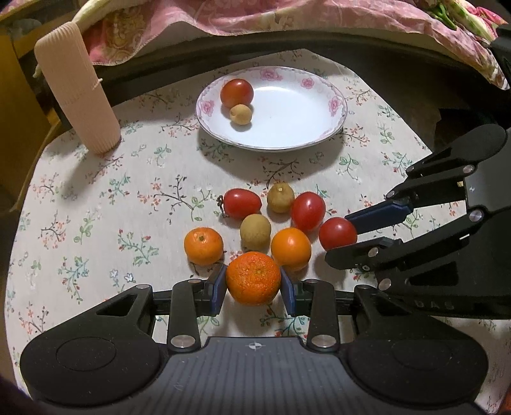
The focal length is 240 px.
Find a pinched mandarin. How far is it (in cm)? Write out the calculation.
Pixel: (253, 277)
Edges: (253, 251), (253, 305)
Apparent span = 305 - 251 = 54 px
Real span ~ 3.2 cm
Distance = focal length * real span / apparent span = 240 * 3.2 / 54 = 14.2 cm
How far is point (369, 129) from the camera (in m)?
0.270
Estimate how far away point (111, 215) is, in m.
0.220
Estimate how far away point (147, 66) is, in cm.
28.2
